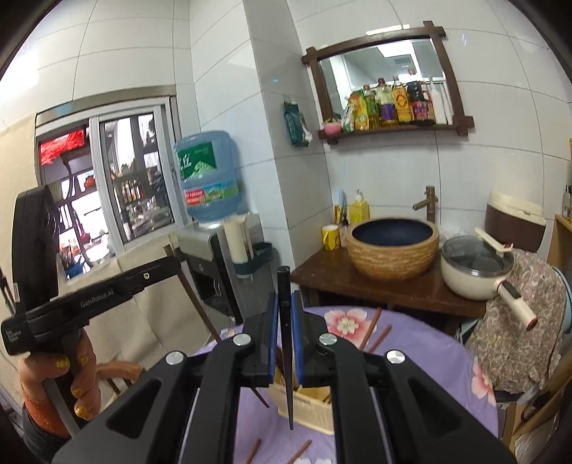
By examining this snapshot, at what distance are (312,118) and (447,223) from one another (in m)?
0.85

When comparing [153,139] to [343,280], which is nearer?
[343,280]

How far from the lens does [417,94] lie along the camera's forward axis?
608 mm

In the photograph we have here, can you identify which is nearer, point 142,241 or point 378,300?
point 378,300

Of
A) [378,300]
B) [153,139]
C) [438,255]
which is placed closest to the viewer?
[378,300]

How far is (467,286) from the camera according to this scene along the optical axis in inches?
18.39

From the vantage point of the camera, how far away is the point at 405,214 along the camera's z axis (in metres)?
0.96

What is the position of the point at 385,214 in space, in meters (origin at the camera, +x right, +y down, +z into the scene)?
(0.503, -0.137, 1.025)

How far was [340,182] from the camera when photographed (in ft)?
3.67

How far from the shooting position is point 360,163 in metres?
1.01

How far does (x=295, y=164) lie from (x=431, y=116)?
25.03 inches

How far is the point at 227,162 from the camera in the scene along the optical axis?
0.87 metres

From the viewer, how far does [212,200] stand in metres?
0.85

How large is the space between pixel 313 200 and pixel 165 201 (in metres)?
0.78

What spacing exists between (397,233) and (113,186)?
1.35 meters

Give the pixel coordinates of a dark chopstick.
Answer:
[289, 393]

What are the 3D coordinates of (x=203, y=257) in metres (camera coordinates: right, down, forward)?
(-0.342, 0.068, 0.873)

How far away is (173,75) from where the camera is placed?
840mm
